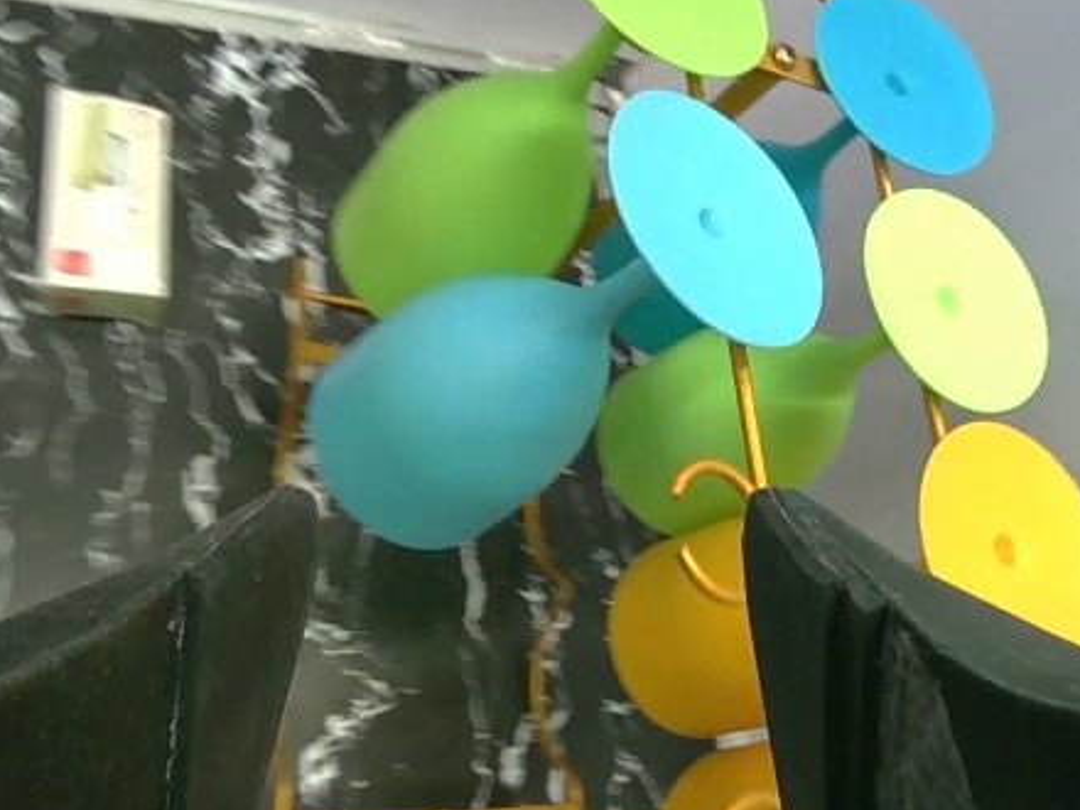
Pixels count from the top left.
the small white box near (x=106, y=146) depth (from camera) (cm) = 49.4
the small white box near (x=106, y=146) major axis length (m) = 0.116
